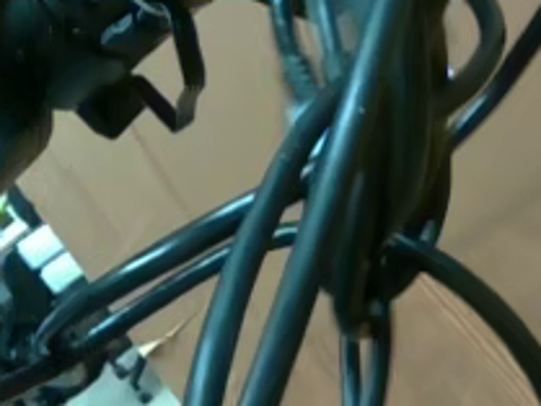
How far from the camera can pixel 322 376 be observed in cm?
96.8

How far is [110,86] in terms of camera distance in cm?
30.4

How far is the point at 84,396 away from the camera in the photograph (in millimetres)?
3633

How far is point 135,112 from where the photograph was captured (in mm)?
319

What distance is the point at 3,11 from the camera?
0.29m

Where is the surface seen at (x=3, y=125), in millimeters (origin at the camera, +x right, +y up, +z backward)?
(-93, 27, -293)

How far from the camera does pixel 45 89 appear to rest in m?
0.30

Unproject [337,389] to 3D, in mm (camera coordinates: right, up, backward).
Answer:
(74, -206, -923)

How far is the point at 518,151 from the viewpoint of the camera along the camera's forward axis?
3.410ft

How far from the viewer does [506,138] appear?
1034 mm

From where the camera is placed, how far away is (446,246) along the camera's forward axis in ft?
3.47
